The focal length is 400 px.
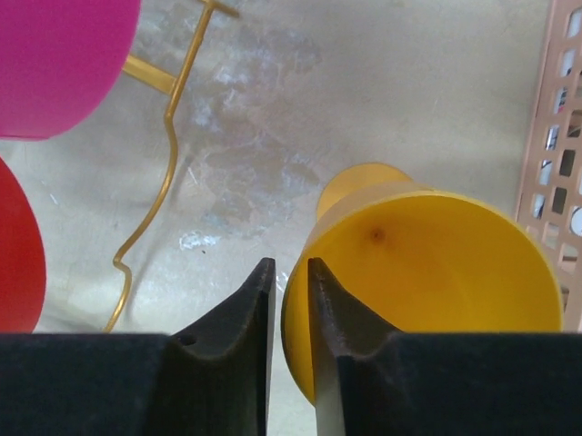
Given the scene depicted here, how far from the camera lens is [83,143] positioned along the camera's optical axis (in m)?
0.29

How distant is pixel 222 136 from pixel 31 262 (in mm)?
183

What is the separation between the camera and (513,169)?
0.848ft

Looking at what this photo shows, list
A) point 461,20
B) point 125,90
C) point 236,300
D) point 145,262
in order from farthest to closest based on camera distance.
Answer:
point 145,262
point 125,90
point 461,20
point 236,300

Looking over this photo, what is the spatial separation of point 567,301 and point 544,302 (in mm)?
83

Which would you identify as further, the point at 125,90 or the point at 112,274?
the point at 112,274

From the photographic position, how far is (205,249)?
0.980 feet

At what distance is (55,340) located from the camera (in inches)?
1.37

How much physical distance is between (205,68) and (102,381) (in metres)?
0.27

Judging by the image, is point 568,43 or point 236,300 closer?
point 236,300

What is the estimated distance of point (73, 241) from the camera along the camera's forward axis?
1.022ft

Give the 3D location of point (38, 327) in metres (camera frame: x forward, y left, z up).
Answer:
(0.333, 0.215, -0.093)

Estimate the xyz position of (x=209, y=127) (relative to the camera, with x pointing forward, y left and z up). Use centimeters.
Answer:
(28.0, 5.7, 6.4)

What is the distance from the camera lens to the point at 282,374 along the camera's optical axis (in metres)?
0.31

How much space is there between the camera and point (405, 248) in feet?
0.65

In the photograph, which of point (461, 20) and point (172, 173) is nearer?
point (461, 20)

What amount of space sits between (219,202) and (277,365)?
5.40 inches

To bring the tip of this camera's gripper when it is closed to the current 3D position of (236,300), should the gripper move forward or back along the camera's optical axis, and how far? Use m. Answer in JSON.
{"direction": "back", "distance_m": 0.049}

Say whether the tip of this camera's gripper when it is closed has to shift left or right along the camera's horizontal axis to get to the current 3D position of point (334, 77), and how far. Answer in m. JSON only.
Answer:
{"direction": "right", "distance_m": 0.028}

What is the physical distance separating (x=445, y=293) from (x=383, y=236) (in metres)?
0.04

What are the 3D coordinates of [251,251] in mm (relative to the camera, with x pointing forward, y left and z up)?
(294, 29, -25)

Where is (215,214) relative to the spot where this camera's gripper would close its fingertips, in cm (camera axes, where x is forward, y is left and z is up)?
(14.3, 5.6, 2.0)

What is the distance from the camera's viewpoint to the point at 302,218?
0.933ft

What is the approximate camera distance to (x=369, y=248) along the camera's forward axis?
8.20 inches

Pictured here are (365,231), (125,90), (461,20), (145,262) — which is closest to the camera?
(365,231)

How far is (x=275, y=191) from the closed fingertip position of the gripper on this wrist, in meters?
0.14

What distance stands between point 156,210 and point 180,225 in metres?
0.02
